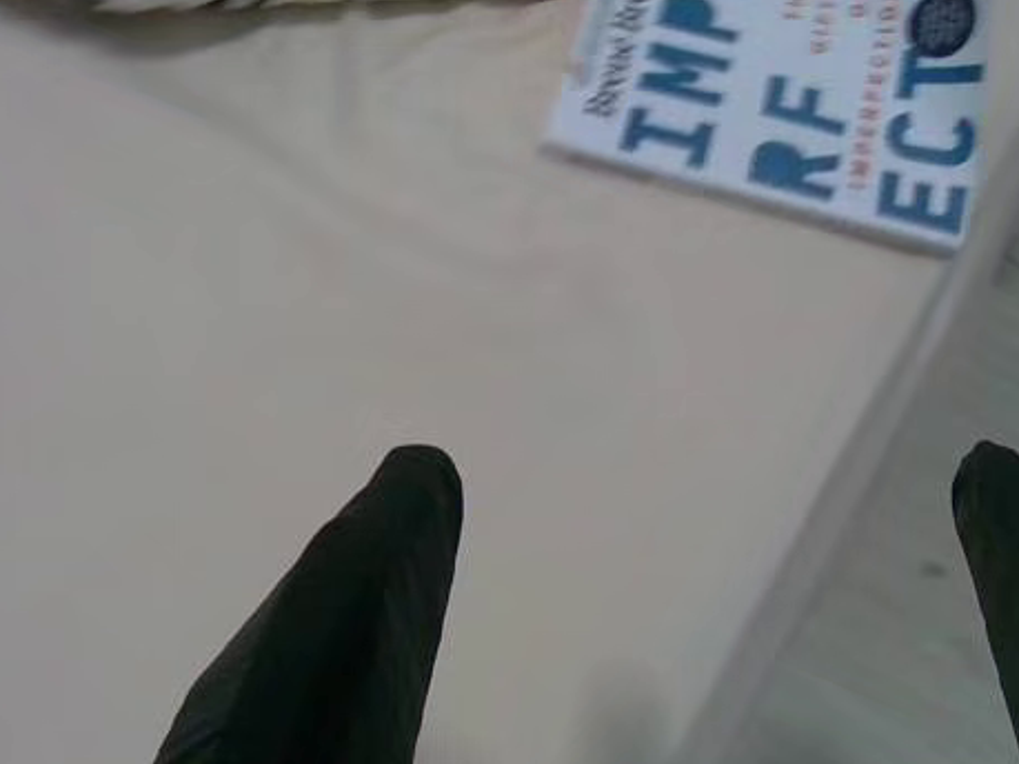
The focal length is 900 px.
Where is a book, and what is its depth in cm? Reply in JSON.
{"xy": [806, 85], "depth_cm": 42.1}
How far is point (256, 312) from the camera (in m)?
0.360
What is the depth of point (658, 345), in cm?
37.4
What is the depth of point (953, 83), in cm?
41.6
